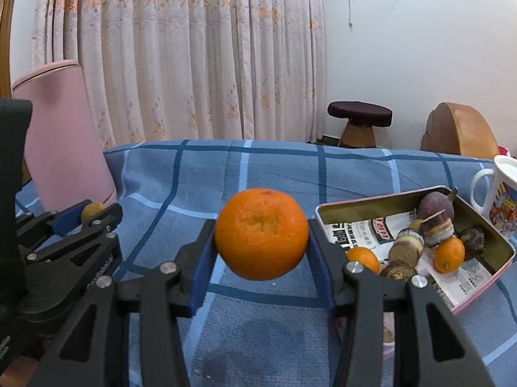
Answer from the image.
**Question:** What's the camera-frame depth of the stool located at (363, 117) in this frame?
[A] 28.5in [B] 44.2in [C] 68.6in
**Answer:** [C] 68.6in

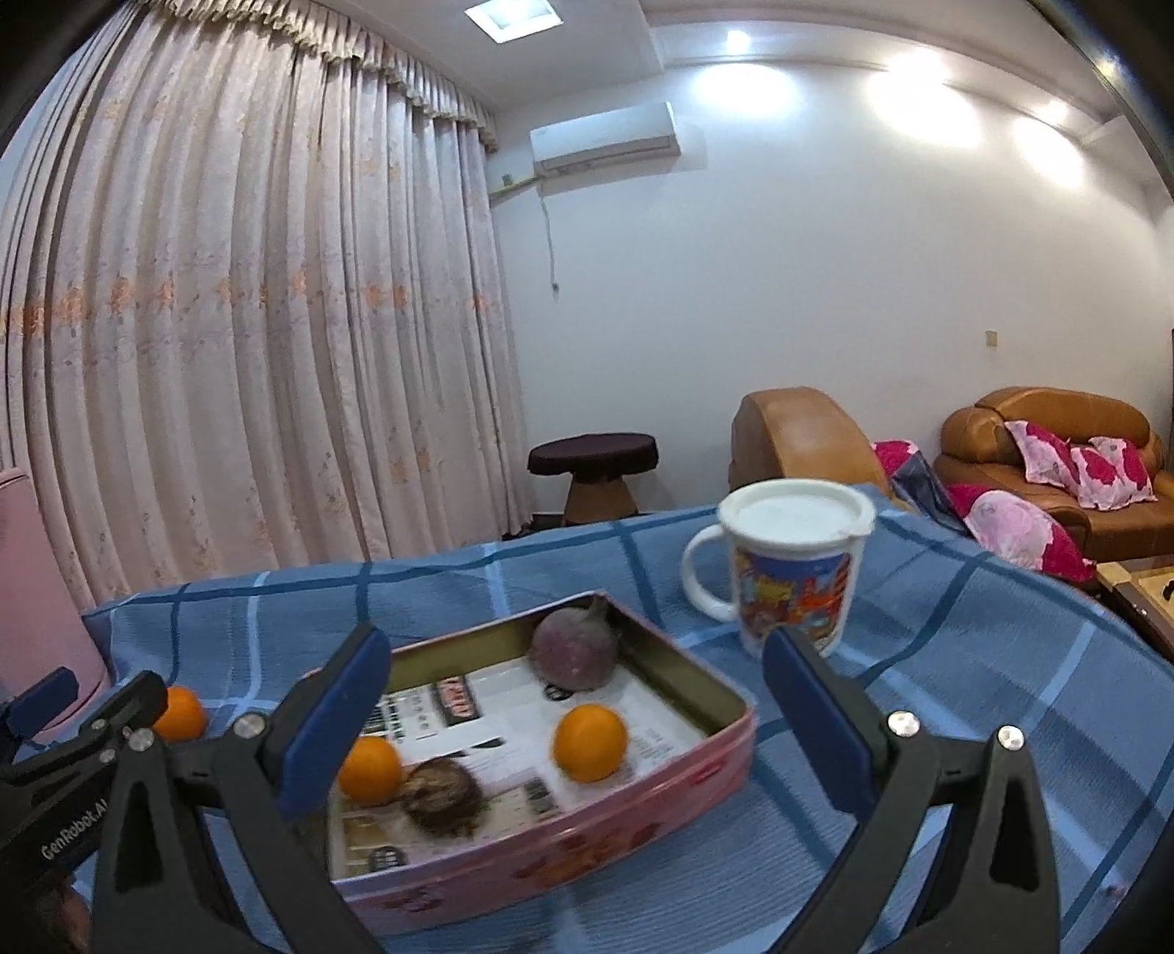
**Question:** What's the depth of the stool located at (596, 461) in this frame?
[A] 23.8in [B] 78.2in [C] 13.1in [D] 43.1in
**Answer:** [B] 78.2in

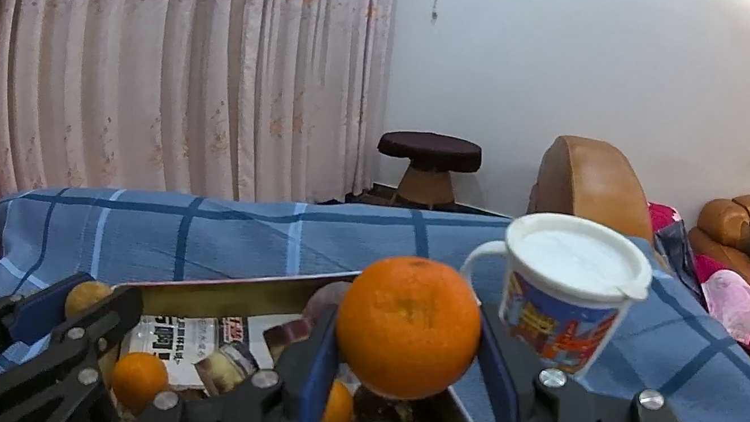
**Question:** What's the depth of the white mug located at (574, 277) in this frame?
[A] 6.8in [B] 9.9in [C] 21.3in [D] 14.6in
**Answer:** [A] 6.8in

